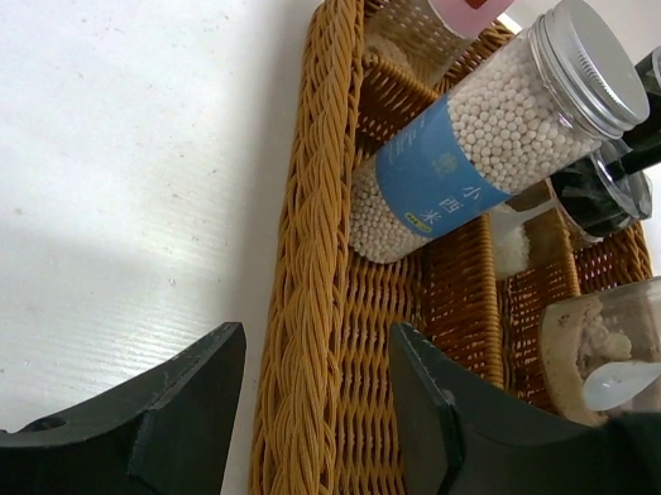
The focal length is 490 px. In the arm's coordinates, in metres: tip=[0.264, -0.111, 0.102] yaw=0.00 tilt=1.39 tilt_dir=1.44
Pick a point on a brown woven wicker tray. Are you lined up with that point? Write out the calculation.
Brown woven wicker tray: at (327, 489)
Where the gripper would land if lowered straight down: (202, 393)
Gap right in the picture ~ 0.027 m
Gap up in the picture ~ -0.041 m
Picture right, in the arm's axes = (cos(yaw), sin(yaw)) = (cos(0.00), sin(0.00)) = (1.000, 0.000)
Picture up, in the arm's axes = (-sin(yaw), cos(yaw)) = (0.000, 1.000)
Move = gap right * picture right + gap up * picture up = 0.027 * (1.000, 0.000) + (-0.041) * (0.000, 1.000) = (0.027, -0.041) m
Target = tip + move = (0.264, -0.111) + (0.027, -0.041) = (0.291, -0.152) m
Length of the move = sqrt(0.027**2 + (-0.041)**2) = 0.049 m
Lined up (within 0.02 m)? 0.049 >= 0.02, so no
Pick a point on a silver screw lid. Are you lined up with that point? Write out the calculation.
Silver screw lid: at (594, 70)
Where the gripper would land if lowered straight down: (202, 393)
Gap right in the picture ~ 0.071 m
Gap up in the picture ~ 0.092 m
Picture right, in the arm's axes = (cos(yaw), sin(yaw)) = (cos(0.00), sin(0.00)) = (1.000, 0.000)
Picture up, in the arm's axes = (-sin(yaw), cos(yaw)) = (0.000, 1.000)
Move = gap right * picture right + gap up * picture up = 0.071 * (1.000, 0.000) + 0.092 * (0.000, 1.000) = (0.071, 0.092) m
Target = tip + move = (0.264, -0.111) + (0.071, 0.092) = (0.335, -0.019) m
Length of the move = sqrt(0.071**2 + 0.092**2) = 0.116 m
Lined up (within 0.02 m)? 0.116 >= 0.02, so no
